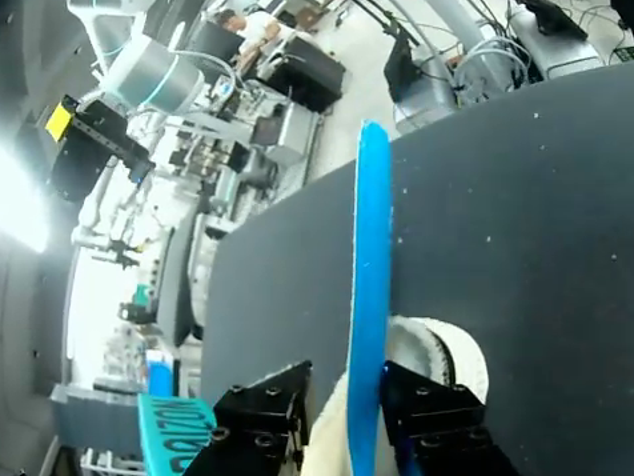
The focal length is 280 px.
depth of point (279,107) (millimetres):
1972
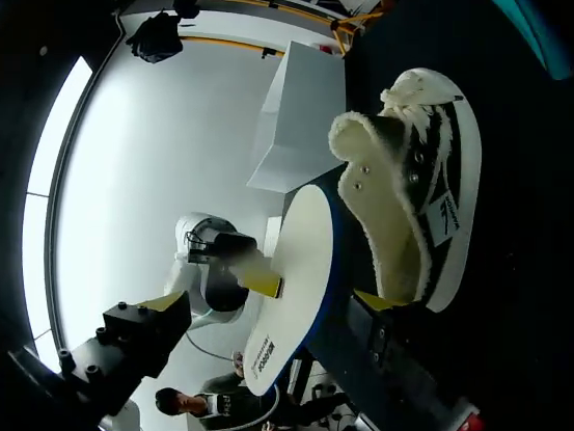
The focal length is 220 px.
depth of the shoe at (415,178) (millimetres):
130
